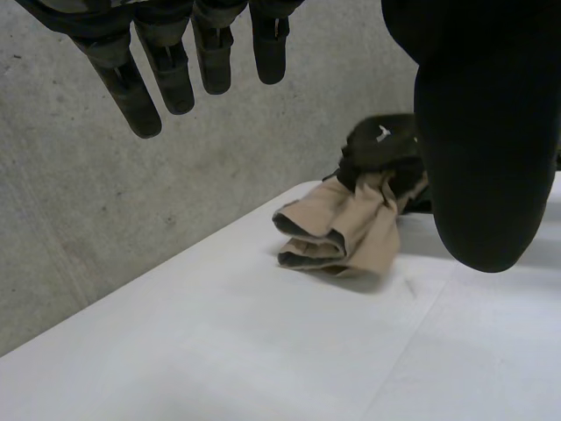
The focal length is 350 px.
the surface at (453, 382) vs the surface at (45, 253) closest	the surface at (453, 382)
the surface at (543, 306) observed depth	33.7 cm
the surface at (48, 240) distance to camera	58.3 cm
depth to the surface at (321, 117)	110.6 cm
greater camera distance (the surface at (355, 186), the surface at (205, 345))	the surface at (355, 186)
